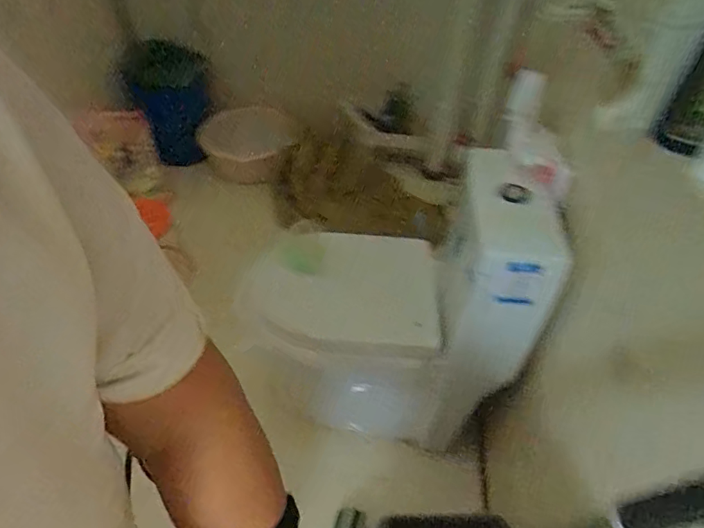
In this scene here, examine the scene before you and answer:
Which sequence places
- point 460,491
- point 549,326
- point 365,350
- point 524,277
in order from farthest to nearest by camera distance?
point 460,491 > point 365,350 > point 549,326 > point 524,277

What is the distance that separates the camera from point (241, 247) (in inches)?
41.98

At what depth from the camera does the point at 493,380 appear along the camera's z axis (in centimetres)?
105.6

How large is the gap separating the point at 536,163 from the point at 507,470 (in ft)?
2.258

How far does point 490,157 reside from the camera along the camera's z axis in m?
0.977

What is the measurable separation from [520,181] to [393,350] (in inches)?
17.05

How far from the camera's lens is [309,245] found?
1193mm

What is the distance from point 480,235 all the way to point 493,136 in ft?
0.678

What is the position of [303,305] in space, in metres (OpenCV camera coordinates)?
(-0.114, 0.098, 1.147)

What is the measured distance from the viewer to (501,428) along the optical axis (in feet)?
3.569

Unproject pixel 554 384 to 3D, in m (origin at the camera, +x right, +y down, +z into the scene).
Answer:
(0.404, 0.241, 0.975)

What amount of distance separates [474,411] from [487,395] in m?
0.066

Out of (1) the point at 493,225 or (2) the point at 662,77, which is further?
(1) the point at 493,225

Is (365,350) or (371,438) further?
(371,438)

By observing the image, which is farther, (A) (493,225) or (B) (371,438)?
(B) (371,438)

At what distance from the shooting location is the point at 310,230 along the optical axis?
126.5 cm

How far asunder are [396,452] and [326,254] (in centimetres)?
53.5

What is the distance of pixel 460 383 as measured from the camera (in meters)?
1.102

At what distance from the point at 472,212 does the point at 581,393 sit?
416mm

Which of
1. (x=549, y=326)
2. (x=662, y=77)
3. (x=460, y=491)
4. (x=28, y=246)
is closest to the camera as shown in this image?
(x=28, y=246)

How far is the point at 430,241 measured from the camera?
1126 mm

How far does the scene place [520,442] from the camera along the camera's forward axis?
1066 mm

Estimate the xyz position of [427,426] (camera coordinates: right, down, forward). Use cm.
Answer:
(18.4, 39.4, 118.8)
